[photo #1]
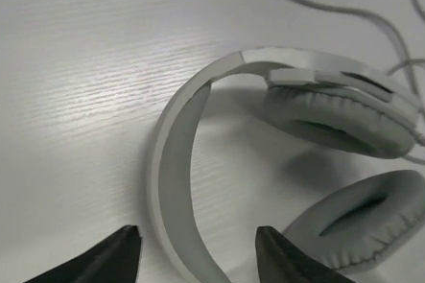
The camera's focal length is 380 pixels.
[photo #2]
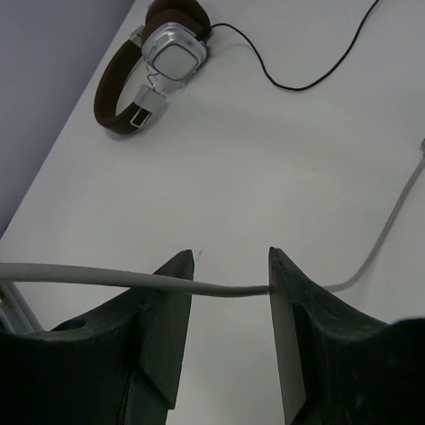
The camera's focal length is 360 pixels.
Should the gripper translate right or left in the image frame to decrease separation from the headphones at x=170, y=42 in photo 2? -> left
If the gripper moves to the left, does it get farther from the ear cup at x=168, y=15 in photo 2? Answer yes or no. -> no
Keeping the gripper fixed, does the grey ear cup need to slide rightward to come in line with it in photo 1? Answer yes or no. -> no
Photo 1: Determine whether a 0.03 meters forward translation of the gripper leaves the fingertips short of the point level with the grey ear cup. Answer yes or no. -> yes
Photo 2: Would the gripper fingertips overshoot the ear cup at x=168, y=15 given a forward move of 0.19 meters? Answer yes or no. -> no
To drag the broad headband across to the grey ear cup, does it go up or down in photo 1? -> down
